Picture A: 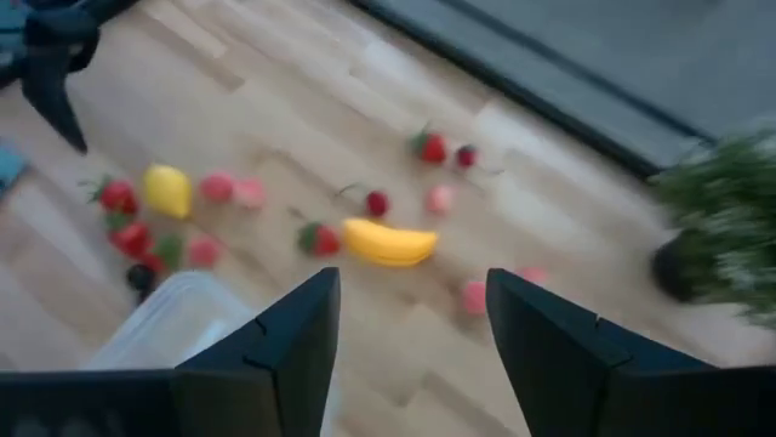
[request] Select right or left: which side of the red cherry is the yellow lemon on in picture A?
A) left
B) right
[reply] A)
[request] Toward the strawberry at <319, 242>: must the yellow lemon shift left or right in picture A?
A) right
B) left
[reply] A)
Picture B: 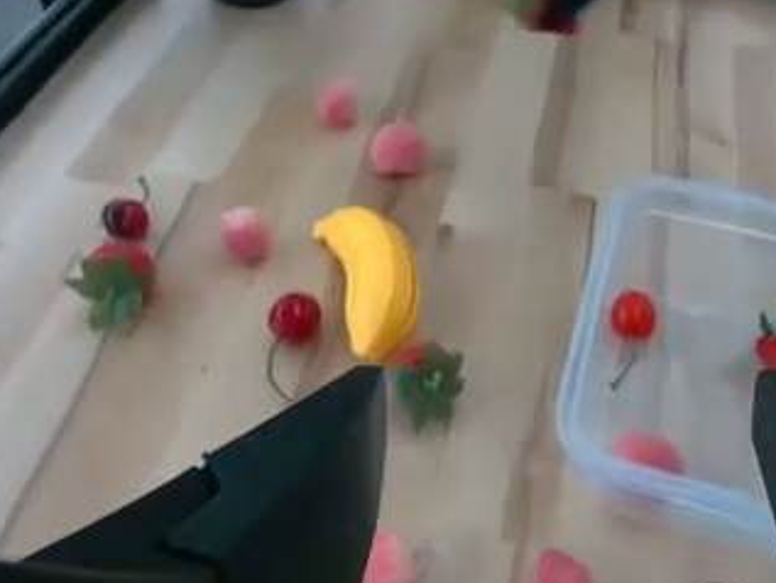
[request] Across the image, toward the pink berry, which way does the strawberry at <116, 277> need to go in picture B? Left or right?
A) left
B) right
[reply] B)
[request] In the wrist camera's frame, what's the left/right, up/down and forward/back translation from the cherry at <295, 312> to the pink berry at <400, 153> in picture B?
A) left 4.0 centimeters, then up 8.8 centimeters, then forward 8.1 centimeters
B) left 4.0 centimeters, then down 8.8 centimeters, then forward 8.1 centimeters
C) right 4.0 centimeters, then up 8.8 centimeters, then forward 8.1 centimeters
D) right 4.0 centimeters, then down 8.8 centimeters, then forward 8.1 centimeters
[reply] C)
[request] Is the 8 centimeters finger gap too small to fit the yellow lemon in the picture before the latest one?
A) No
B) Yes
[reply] A)
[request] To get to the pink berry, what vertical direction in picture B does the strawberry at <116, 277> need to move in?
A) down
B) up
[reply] B)
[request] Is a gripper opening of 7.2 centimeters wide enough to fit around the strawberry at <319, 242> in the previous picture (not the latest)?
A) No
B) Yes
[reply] B)
